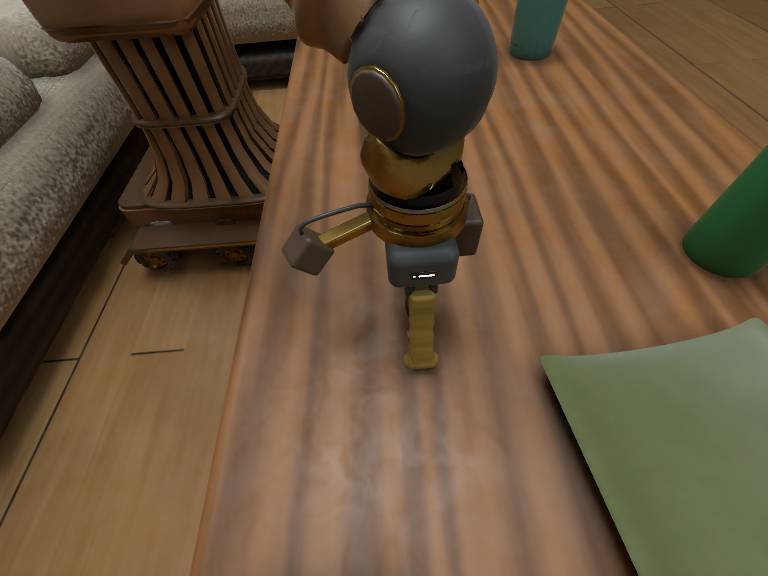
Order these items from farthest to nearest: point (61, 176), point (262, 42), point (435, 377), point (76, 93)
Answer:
1. point (262, 42)
2. point (76, 93)
3. point (61, 176)
4. point (435, 377)

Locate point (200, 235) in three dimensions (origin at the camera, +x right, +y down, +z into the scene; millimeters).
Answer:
(-473, -135, 890)

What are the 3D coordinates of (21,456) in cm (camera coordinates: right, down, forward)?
(-76.2, 35.4, 72.6)

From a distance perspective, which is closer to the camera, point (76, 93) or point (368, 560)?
point (368, 560)

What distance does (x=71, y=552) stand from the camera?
625 mm

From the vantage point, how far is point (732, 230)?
12.72 inches

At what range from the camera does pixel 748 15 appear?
5.917 feet

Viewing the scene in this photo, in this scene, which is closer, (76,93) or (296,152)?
(296,152)

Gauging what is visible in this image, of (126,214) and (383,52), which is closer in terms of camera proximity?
(383,52)

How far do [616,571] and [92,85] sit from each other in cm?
137.0

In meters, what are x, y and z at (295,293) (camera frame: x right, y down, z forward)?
(-0.096, 0.006, 0.375)

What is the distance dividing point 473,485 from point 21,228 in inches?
37.19

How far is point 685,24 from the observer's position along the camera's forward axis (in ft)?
5.848

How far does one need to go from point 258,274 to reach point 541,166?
1.311 feet

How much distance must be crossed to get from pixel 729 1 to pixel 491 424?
2996 millimetres

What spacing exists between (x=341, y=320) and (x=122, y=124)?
1.098m

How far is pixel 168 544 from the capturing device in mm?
623

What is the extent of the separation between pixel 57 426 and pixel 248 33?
1.496 meters

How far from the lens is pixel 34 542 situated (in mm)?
637

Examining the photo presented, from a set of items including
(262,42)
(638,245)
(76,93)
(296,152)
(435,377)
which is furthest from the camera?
(262,42)

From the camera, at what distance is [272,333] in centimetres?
34.8

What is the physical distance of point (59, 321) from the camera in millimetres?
826

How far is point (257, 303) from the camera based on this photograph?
370 millimetres
